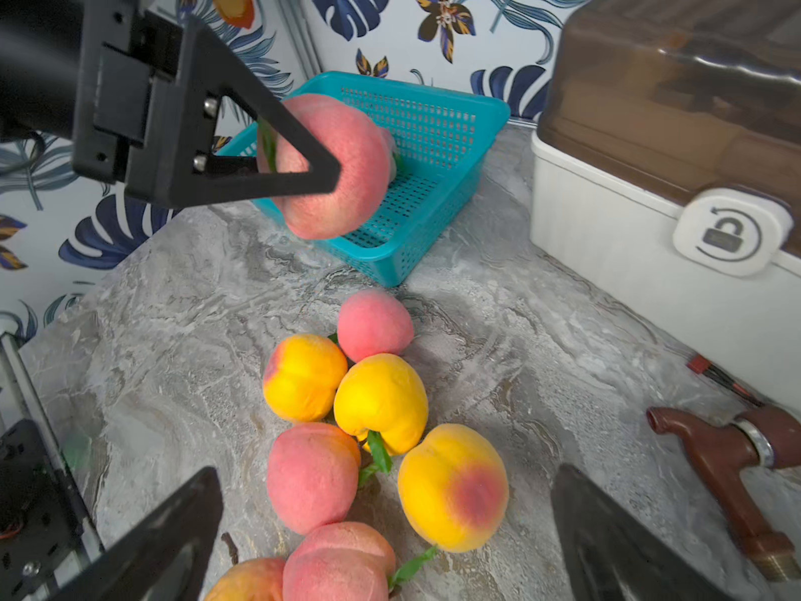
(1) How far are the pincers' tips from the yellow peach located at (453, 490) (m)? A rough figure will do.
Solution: 0.15
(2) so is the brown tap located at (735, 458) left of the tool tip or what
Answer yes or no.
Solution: No
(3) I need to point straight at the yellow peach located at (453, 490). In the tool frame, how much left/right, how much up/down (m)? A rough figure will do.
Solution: right by 0.04, down by 0.12
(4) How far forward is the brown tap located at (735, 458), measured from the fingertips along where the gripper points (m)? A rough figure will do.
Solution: 0.10
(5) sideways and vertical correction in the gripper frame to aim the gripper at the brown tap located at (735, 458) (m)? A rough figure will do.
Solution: right by 0.25, down by 0.12
